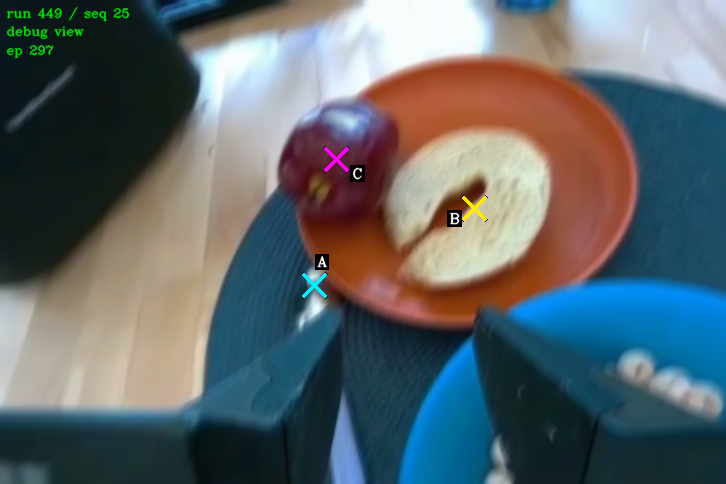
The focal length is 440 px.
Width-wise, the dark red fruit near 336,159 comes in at 6 cm.
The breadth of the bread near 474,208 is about 10 cm.
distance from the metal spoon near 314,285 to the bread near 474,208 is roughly 11 cm
